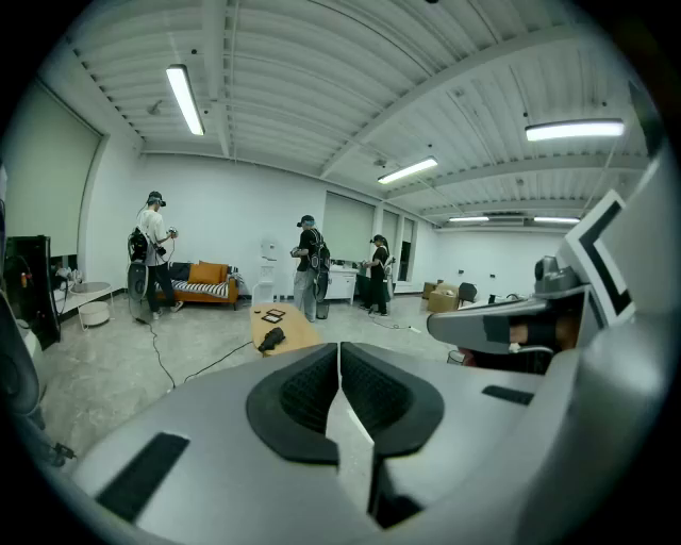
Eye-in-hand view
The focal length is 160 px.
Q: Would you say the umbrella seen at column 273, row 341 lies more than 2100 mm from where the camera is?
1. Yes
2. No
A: 2. No
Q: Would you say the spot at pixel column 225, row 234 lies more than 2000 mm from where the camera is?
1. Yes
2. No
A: 1. Yes
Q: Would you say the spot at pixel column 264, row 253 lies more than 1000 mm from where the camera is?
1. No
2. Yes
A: 2. Yes
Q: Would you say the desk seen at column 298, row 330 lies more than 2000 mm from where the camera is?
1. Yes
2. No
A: 2. No
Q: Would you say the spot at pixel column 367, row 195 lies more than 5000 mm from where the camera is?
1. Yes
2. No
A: 2. No
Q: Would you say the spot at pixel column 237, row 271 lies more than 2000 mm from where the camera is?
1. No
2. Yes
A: 2. Yes
